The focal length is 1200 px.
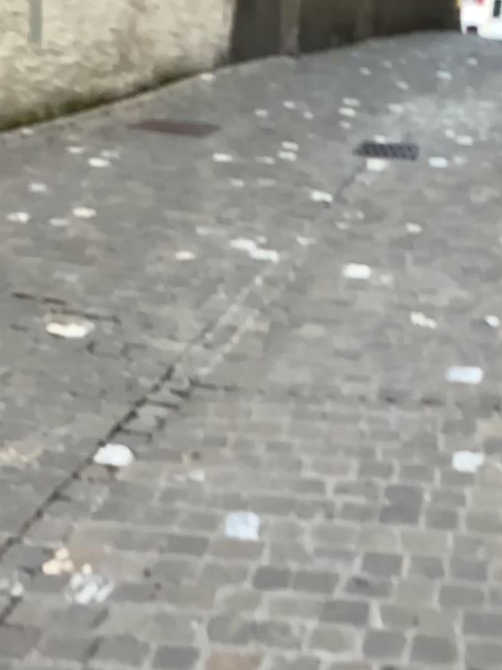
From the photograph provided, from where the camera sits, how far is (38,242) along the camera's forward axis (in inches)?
186

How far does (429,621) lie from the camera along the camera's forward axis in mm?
2310

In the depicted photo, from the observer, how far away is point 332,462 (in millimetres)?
3002

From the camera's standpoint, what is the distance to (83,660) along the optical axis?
7.18 ft

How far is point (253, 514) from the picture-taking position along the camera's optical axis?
8.99 ft

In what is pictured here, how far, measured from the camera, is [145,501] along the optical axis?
9.13 feet

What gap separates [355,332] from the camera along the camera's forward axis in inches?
155

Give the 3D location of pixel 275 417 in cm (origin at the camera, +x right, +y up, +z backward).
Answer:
(7, -23, -327)

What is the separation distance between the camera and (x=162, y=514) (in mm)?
2735

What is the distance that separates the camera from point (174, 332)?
12.7ft
